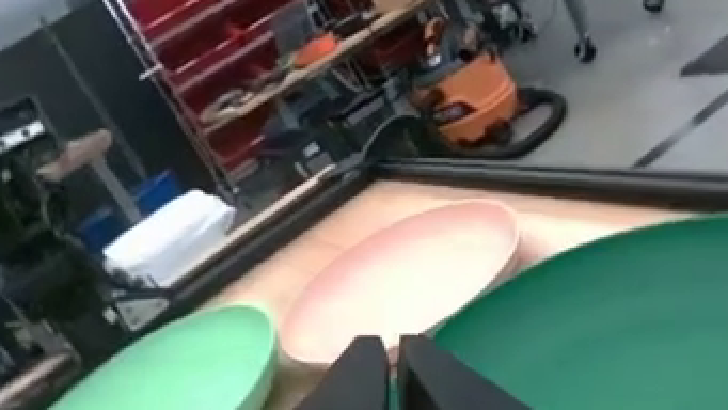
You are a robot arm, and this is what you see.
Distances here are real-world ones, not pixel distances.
Q1. dist point (146, 122) to point (466, 18)?
A1. Roughly 1.68 meters in a straight line.

Q2. If you stretched a string from point (701, 5) straight to point (656, 75), how long would it be?
A2. Close to 0.81 meters.

Q3. Depth ordering question: point (261, 351) in front of point (701, 5) relative to the camera?
A3. yes

Q4. Does point (515, 314) appear closer to the camera than point (466, 18) in this picture?
A4. yes

